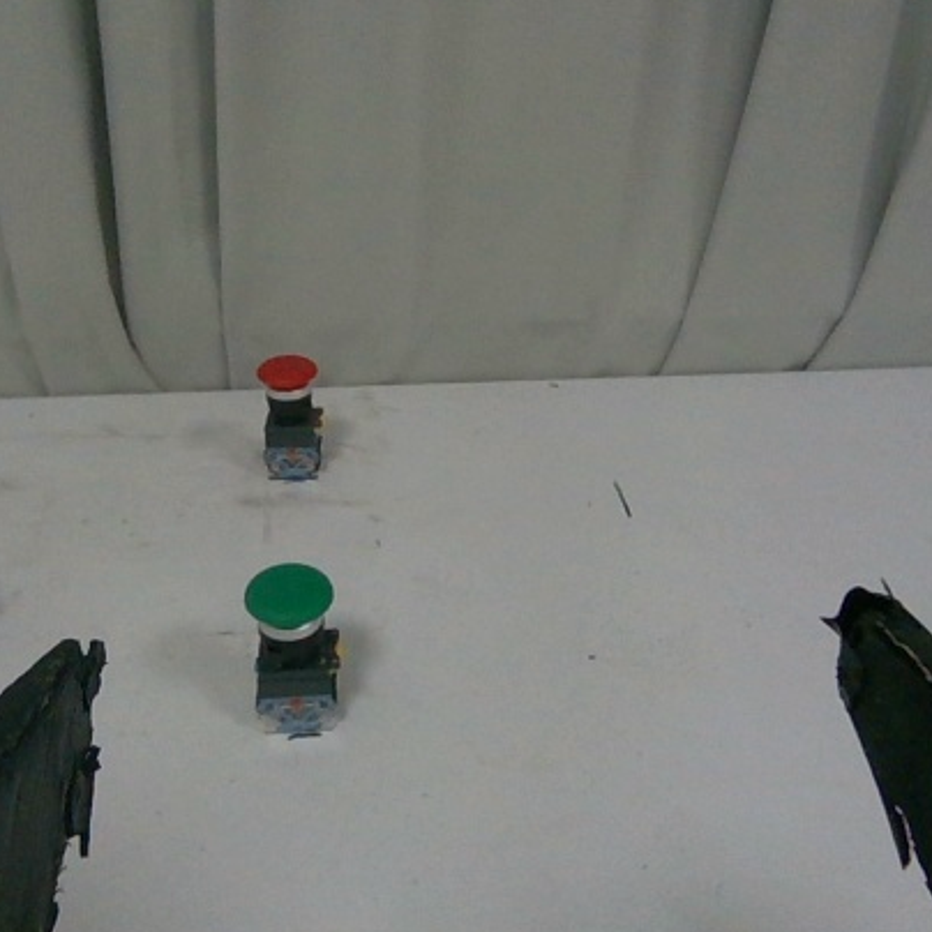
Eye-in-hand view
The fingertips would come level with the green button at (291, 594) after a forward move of 23.2 cm.
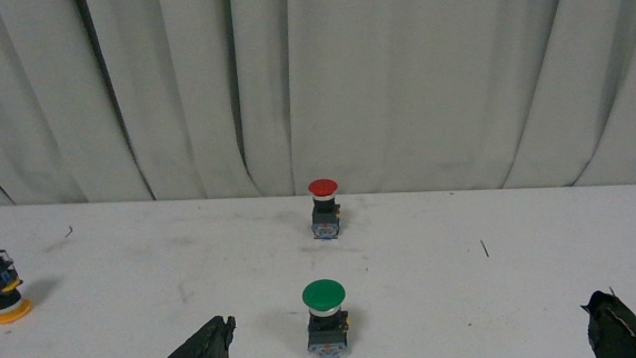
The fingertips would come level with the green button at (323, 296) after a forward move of 22.9 cm.
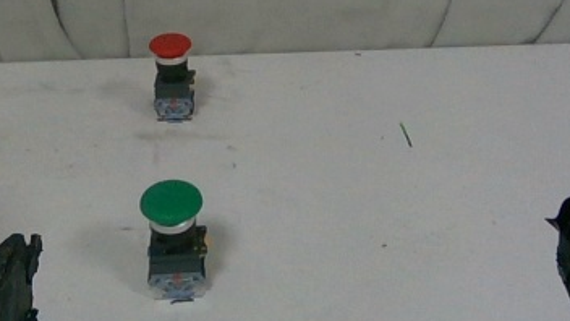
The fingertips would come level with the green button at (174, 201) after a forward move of 23.1 cm.
